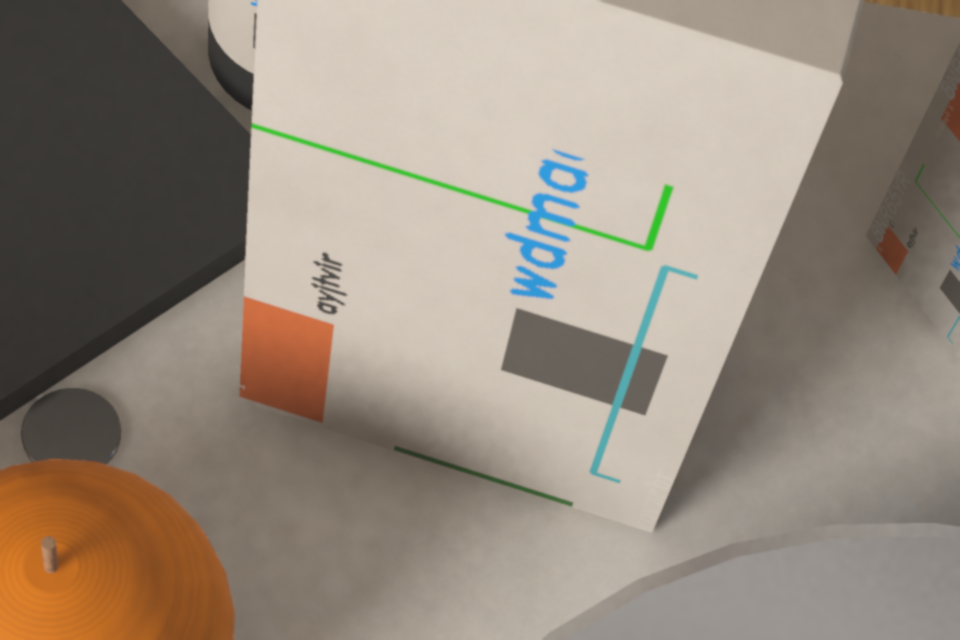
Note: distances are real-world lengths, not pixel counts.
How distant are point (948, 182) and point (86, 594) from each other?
0.213 metres

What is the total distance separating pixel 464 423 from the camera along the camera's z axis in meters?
0.468

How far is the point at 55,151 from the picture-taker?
50.7cm

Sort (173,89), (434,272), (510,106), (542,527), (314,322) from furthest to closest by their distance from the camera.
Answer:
1. (173,89)
2. (542,527)
3. (314,322)
4. (434,272)
5. (510,106)

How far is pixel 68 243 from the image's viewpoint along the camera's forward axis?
19.49 inches

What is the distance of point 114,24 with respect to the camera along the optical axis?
527 millimetres

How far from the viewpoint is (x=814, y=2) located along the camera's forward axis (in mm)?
351

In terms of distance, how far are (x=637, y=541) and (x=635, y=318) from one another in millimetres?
83

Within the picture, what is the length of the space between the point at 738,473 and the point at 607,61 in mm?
162

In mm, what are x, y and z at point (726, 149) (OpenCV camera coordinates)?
(41, -28, 366)

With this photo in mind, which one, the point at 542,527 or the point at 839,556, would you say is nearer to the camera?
the point at 839,556

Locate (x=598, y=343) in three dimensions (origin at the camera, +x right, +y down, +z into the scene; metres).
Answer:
(0.023, 0.005, 0.427)

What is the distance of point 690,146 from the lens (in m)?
0.368

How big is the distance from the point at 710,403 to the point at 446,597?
0.257 ft

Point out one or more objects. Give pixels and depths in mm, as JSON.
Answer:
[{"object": "coin", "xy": [71, 427], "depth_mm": 479}]

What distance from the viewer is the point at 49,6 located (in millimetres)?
528

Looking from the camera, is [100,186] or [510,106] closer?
[510,106]

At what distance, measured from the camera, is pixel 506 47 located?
36.1 centimetres
